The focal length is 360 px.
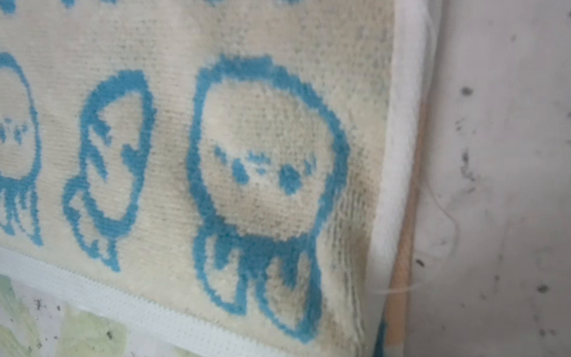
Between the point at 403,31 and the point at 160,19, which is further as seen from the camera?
the point at 160,19

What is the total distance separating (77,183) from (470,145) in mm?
138

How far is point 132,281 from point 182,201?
48 millimetres

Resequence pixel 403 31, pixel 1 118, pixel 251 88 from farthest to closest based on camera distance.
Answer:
pixel 1 118, pixel 251 88, pixel 403 31

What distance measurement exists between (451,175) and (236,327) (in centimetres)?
8.4

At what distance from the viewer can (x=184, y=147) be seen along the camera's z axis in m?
0.115

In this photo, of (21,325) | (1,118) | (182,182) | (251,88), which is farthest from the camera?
(21,325)

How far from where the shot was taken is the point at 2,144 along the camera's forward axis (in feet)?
0.573

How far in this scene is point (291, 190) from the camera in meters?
0.098

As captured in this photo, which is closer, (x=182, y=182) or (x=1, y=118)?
(x=182, y=182)

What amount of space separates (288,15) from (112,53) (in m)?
0.063

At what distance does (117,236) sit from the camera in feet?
0.474

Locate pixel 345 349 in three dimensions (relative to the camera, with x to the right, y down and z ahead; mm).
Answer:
(18, 46, 100)

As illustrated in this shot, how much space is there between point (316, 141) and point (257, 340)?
0.066 metres

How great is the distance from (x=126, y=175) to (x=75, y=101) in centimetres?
3.0

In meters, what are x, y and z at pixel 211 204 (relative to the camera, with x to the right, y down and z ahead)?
(-0.020, 0.008, 0.114)

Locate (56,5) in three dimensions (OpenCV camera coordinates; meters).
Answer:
(-0.070, -0.052, 0.134)

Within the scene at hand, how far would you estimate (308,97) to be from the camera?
0.089 m

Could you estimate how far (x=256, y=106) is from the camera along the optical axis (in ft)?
0.318

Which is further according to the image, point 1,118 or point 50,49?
point 1,118

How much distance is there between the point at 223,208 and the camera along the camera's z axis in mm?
112

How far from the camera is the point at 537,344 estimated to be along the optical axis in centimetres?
7.2

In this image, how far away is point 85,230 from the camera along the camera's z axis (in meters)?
0.155
